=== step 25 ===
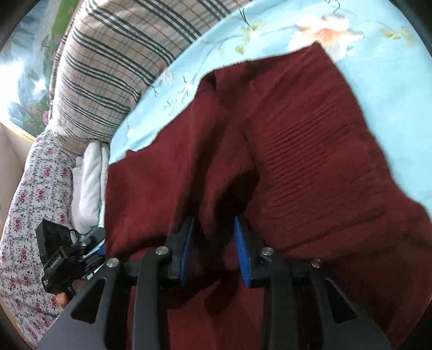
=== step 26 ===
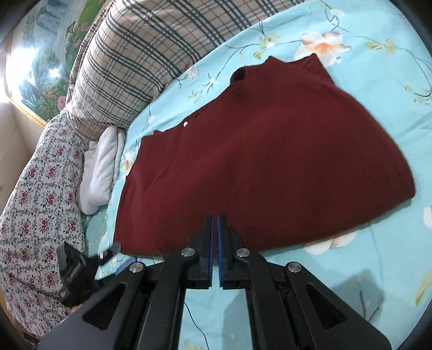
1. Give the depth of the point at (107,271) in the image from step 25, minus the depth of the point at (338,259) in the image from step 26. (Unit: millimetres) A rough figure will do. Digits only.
-22
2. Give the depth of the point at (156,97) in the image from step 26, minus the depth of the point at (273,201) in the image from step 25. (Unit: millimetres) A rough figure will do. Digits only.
367
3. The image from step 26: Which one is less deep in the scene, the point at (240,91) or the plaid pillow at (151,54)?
point at (240,91)
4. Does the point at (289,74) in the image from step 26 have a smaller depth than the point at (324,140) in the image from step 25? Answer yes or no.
No.
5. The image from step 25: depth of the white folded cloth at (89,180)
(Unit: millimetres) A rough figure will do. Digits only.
480
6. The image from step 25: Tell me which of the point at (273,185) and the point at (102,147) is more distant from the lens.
point at (102,147)
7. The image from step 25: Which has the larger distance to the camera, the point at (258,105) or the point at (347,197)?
point at (258,105)
